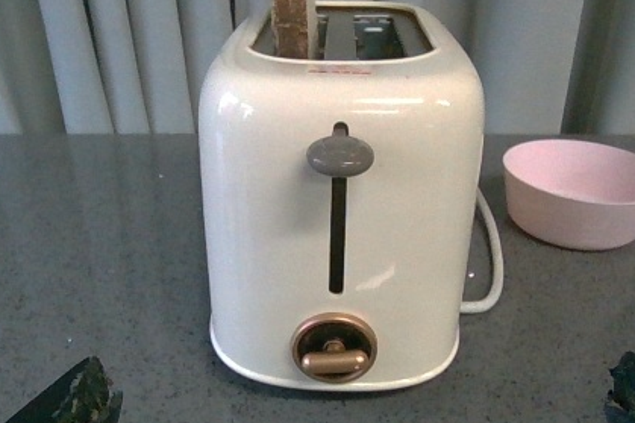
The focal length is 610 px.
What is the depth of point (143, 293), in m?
0.390
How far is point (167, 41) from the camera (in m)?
0.594
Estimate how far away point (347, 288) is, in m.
0.265
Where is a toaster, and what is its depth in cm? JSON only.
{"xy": [341, 158], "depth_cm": 21.5}
